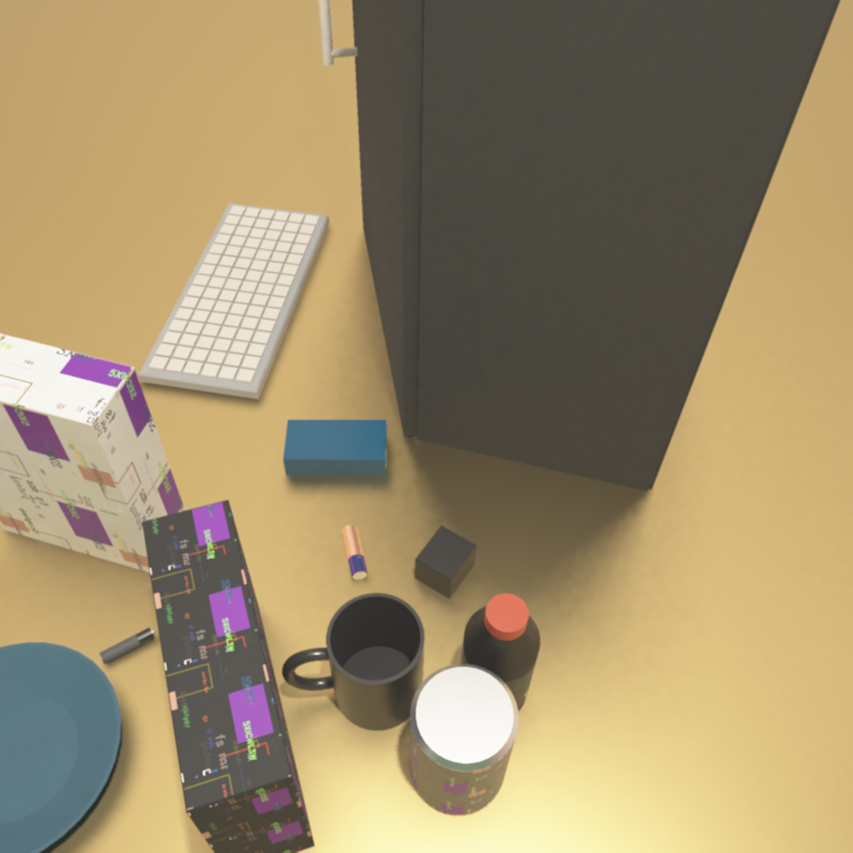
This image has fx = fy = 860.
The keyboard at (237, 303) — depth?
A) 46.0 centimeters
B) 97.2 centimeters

B

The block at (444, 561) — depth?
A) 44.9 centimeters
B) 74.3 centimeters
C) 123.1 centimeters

B

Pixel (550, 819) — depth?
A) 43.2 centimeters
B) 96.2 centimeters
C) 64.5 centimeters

C

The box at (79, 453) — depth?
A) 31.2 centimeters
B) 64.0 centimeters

B

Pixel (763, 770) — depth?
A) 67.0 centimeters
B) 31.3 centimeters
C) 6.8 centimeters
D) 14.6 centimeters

A

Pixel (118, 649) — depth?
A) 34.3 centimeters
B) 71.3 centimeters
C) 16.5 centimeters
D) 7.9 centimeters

B

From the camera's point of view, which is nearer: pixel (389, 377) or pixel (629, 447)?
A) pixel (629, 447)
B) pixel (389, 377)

A

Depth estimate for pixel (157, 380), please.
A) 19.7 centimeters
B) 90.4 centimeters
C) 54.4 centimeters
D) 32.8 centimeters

B

